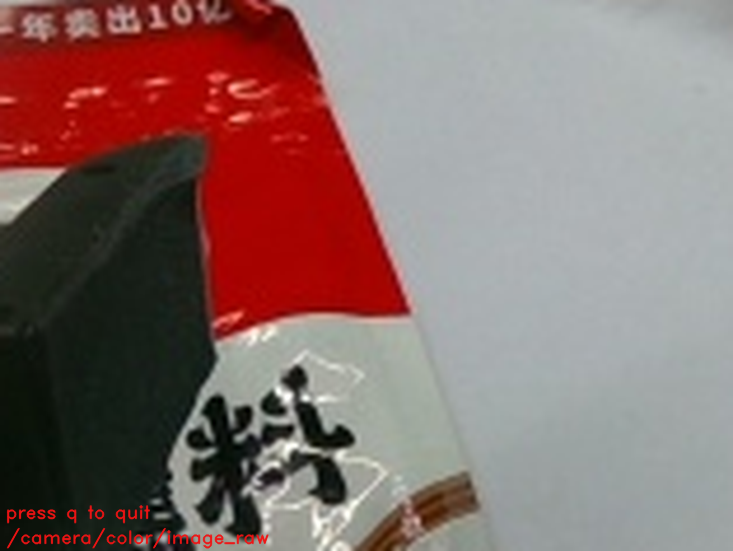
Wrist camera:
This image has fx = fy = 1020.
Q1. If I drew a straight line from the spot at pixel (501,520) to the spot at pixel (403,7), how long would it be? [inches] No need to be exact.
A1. 6 inches

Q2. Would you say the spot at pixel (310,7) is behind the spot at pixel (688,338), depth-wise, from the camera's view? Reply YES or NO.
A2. YES

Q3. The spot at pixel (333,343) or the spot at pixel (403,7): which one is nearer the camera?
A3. the spot at pixel (333,343)

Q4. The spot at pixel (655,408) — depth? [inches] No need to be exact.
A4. 7 inches

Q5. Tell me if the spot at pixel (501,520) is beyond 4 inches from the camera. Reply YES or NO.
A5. YES

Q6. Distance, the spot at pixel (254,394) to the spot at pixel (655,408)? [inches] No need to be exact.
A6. 3 inches

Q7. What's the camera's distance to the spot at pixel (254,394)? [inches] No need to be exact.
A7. 7 inches

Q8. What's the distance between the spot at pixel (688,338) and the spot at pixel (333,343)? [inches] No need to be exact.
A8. 3 inches

